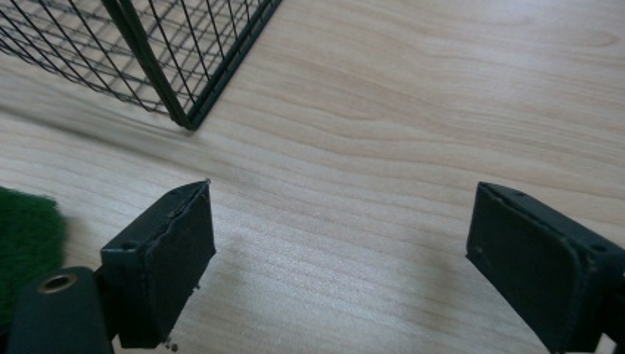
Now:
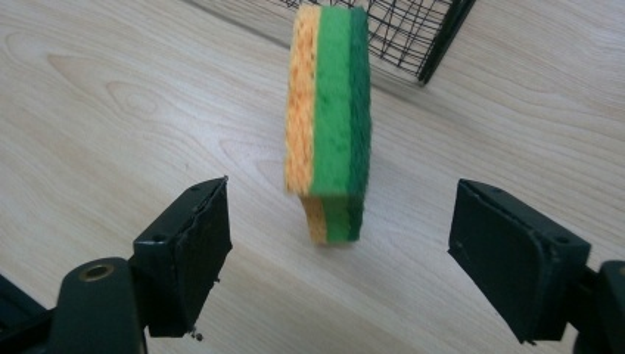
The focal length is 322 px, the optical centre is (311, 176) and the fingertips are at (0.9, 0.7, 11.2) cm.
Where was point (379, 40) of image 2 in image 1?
[129, 80]
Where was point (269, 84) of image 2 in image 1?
out of view
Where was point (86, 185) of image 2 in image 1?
out of view
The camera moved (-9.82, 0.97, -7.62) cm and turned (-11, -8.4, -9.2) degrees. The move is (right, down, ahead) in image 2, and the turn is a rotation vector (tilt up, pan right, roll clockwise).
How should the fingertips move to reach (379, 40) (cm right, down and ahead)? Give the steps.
In image 1: (129, 80)
Lens distortion: small
Without the rotation = (129, 80) rotated by (11, 8.4, 9.2) degrees = (197, -8)
Parallax in x = 197 - 379 = -182 px
Pixels from centre = 197 - 311 = -114 px
Depth = (focal length * move right - pixels from centre * move ahead) / parallax = (322 * (-9.82) - (-114) * (-7.62)) / (-182) = (-3162.04 - 868.68) / (-182) = -4030.72 / (-182) = 22.1 cm
Right of the camera = (x - centre x) * depth / focal length = (379 - 311) * 22.1 / 322 = 4.7 cm
Down from the camera = (y - centre y) * depth / focal length = (40 - 176) * 22.1 / 322 = -9.3 cm
From the fingertips = (right, down, depth) - fingertips = (4.7, -9.3, 22.1) - (0.9, 0.7, 11.2) = (3.8, -10.0, 10.9) cm
Between the fingers? no
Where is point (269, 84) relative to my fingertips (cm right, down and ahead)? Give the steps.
In image 1: out of view, so can't triangulate
Depth ~ 21.8 cm
Right of the camera = (x - centre x) * depth / focal length = (269 - 311) * 21.8 / 322 = -2.8 cm
Down from the camera = (y - centre y) * depth / focal length = (84 - 176) * 21.8 / 322 = -6.2 cm
From the fingertips = (right, down, depth) - fingertips = (-2.8, -6.2, 21.8) - (0.9, 0.7, 11.2) = (-3.7, -6.9, 10.6) cm
Between the fingers? no
